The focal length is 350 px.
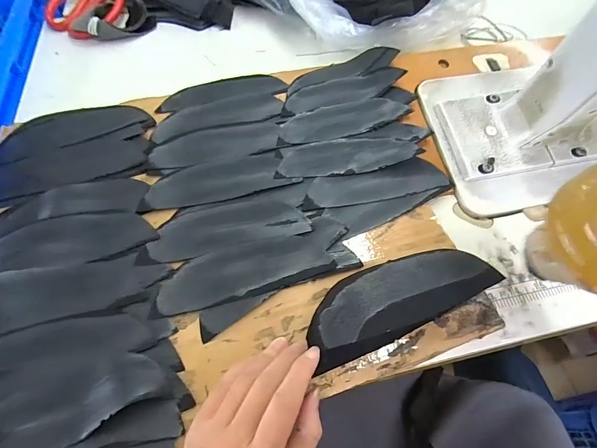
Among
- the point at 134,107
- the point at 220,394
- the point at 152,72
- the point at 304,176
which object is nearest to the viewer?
the point at 220,394

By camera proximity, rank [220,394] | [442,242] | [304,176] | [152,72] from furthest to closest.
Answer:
[152,72], [304,176], [442,242], [220,394]

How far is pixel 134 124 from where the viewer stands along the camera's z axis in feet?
1.263

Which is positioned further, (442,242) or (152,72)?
(152,72)

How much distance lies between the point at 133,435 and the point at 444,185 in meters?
0.331

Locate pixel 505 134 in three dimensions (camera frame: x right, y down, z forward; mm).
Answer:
(224, -97, 352)

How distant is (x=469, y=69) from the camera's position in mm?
403

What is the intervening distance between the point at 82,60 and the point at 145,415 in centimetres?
43.3

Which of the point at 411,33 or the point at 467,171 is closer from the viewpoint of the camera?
the point at 467,171

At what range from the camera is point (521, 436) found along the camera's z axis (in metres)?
0.414

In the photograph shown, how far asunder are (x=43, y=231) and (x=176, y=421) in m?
0.197

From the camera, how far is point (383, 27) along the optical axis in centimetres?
41.0

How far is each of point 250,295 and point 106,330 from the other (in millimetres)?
110

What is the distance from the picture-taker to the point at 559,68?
0.937 feet

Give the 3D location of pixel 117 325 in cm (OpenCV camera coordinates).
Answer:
(-13.9, 7.9, 28.3)

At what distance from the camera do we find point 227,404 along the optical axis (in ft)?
0.752

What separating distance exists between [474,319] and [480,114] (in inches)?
8.82

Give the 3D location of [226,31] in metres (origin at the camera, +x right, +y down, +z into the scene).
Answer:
(-0.098, -0.267, 0.490)

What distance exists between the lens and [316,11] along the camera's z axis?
0.411 m

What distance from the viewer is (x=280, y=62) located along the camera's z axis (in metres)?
0.453

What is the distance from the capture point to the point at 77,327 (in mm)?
281

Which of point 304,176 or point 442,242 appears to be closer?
point 442,242

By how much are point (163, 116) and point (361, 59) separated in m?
0.241
